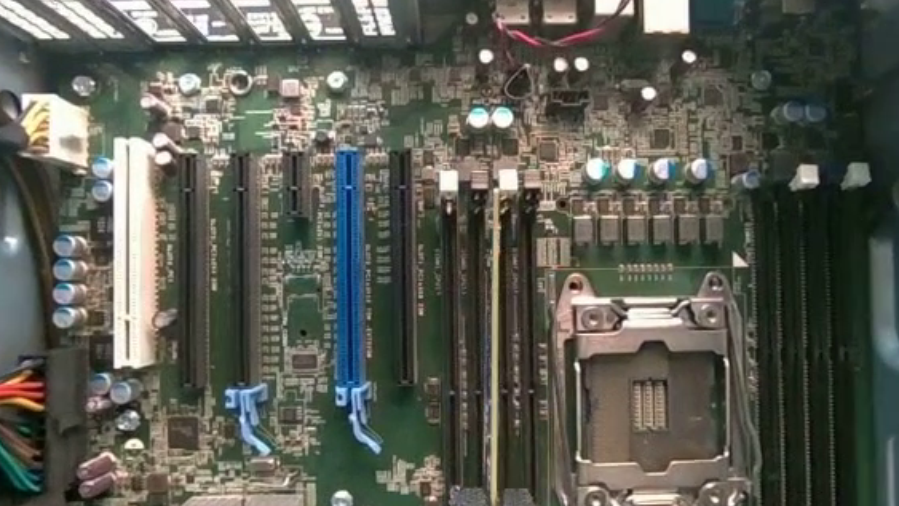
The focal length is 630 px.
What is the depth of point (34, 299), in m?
0.24
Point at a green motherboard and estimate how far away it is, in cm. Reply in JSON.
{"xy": [513, 171], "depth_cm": 23.1}
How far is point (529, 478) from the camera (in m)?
0.24
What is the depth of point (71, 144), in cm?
23.4
